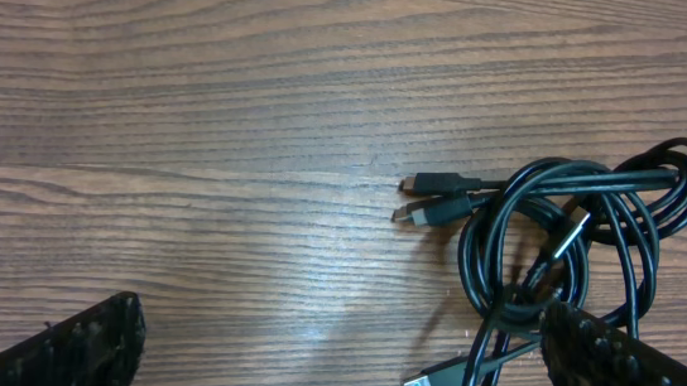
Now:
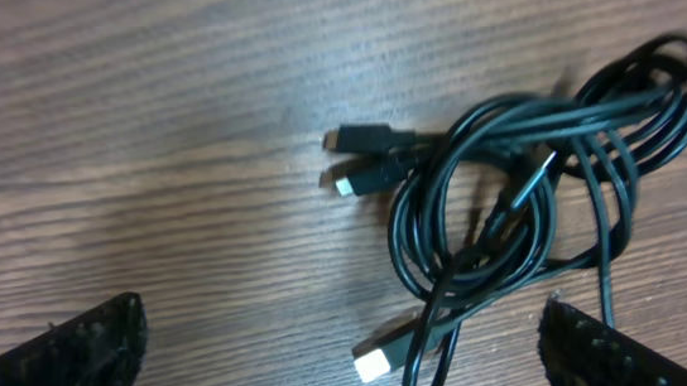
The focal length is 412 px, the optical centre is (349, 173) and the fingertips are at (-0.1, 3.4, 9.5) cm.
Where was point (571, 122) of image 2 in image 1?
[606, 182]
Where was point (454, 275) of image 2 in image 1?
[505, 304]
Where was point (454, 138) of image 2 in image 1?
[516, 182]
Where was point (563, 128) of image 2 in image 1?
[601, 185]
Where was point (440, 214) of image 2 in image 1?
[499, 249]
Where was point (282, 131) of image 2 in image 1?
[368, 172]
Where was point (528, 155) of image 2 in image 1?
[566, 216]
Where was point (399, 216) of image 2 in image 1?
[467, 245]
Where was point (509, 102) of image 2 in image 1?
[557, 162]
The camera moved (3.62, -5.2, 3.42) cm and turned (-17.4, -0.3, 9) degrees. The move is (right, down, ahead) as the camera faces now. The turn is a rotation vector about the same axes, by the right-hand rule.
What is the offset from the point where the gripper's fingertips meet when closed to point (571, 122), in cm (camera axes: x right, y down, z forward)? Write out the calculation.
Same point in image 1: (606, 182)
Lens distortion: small
Corrected for the turn = (606, 182) rotated by (17.4, 0.3, -9) degrees = (612, 10)
Shift in y = 10 - 122 = -112 px
Pixels from centre = 10 - 173 = -163 px
Depth = (focal length · move down - pixels from centre · move ahead) / shift = (412 · (-5.2) - (-163) · 3.42) / (-112) = (-2142.4 - (-557.46)) / (-112) = -1584.94 / (-112) = 14.2 cm
Right of the camera = (x - centre x) · depth / focal length = (571 - 349) · 14.2 / 412 = 7.7 cm
Down from the camera = (y - centre y) · depth / focal length = (122 - 173) · 14.2 / 412 = -1.8 cm
Offset = (right, down, depth) - fingertips = (7.7, -1.8, 14.2) - (-0.1, 3.4, 9.5) = (7.8, -5.2, 4.7) cm
Between the fingers? no
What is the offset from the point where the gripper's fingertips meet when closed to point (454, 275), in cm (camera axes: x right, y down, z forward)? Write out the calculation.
Same point in image 1: (505, 304)
Lens distortion: small
Corrected for the turn = (505, 304) rotated by (17.4, 0.3, -9) degrees = (510, 151)
Shift in y = 151 - 275 = -124 px
Pixels from centre = 151 - 173 = -22 px
Depth = (focal length · move down - pixels from centre · move ahead) / shift = (412 · (-5.2) - (-22) · 3.42) / (-124) = (-2142.4 - (-75.24)) / (-124) = -2067.16 / (-124) = 16.7 cm
Right of the camera = (x - centre x) · depth / focal length = (454 - 349) · 16.7 / 412 = 4.3 cm
Down from the camera = (y - centre y) · depth / focal length = (275 - 173) · 16.7 / 412 = 4.1 cm
Offset = (right, down, depth) - fingertips = (4.3, 4.1, 16.7) - (-0.1, 3.4, 9.5) = (4.4, 0.7, 7.2) cm
Between the fingers? no
